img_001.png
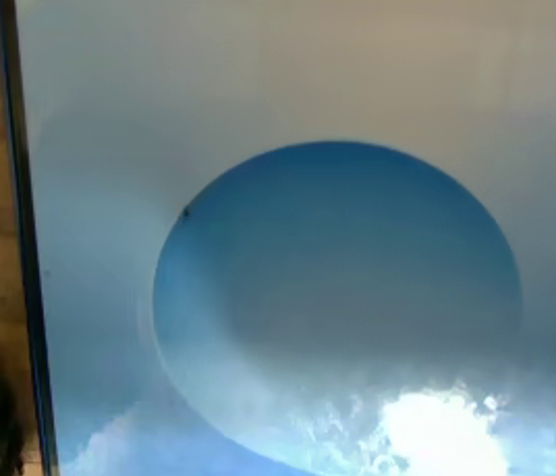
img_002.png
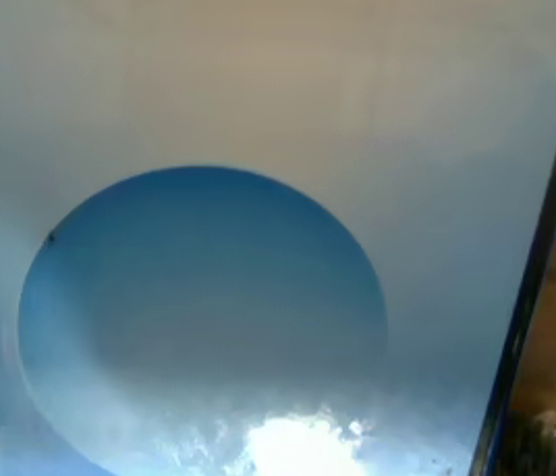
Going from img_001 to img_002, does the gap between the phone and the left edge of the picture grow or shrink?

Shrink

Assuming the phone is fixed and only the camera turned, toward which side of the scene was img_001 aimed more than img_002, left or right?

Left

